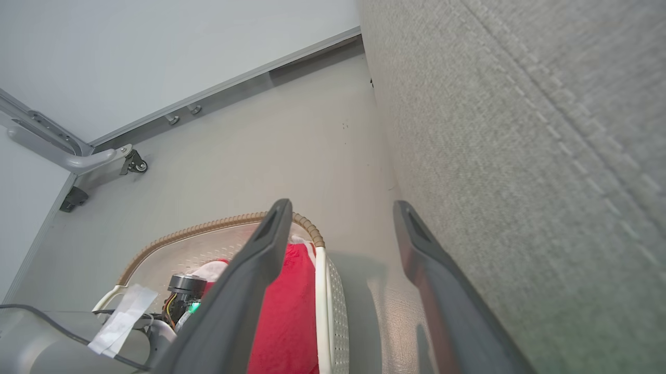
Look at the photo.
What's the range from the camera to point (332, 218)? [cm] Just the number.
45.2
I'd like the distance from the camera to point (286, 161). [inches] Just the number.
22.2
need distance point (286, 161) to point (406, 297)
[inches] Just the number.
14.2
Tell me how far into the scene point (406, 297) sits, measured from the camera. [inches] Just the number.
13.7
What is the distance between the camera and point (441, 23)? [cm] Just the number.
12.4
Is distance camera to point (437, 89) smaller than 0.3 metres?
yep
